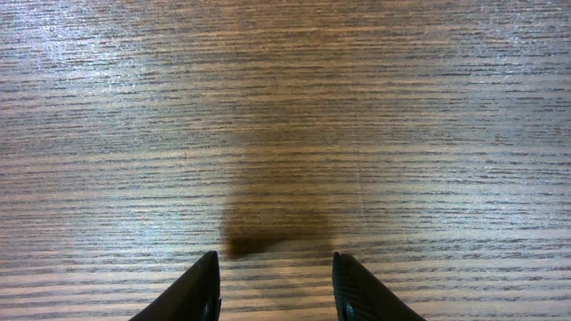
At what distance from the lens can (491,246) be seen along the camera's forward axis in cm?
9.8

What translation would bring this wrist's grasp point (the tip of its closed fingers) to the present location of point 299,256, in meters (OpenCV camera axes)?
(0.006, -0.001, 0.007)

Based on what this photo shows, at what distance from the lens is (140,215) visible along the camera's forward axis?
0.099m

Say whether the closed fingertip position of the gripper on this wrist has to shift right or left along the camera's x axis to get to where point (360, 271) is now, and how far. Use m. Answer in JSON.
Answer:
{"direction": "right", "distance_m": 0.021}

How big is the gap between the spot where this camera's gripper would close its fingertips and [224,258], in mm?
22

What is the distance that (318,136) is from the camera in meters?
0.088

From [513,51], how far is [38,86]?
5.35 inches

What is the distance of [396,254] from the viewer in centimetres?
10.0

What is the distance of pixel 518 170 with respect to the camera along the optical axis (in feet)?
0.292

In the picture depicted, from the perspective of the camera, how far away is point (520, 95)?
8.2 cm

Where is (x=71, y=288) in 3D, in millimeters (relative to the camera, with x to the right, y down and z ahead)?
(-81, 50, 110)

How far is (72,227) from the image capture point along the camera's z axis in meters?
0.101

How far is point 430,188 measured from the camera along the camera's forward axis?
9.2 cm

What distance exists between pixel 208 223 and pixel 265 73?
0.053 metres

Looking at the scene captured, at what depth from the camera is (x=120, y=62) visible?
0.082 meters

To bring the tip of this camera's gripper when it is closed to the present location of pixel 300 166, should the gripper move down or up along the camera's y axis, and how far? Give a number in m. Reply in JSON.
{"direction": "up", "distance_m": 0.033}

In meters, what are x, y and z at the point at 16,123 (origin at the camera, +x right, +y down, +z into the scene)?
(-0.083, -0.011, 0.089)

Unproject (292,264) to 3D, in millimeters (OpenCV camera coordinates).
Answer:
(3, 37, 103)

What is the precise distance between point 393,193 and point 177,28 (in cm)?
8.1

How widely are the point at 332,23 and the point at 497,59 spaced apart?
0.153 ft

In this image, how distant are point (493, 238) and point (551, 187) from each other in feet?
0.076
